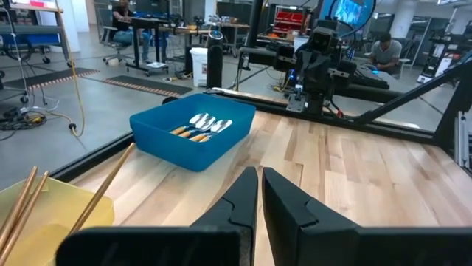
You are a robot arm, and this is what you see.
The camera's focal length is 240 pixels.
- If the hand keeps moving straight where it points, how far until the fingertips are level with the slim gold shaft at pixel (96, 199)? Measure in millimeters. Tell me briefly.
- About 125 mm, forward only.
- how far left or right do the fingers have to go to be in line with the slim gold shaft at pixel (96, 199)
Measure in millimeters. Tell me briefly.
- About 167 mm to the left.
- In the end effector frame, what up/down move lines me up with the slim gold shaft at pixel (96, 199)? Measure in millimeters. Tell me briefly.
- Approximately 100 mm down.
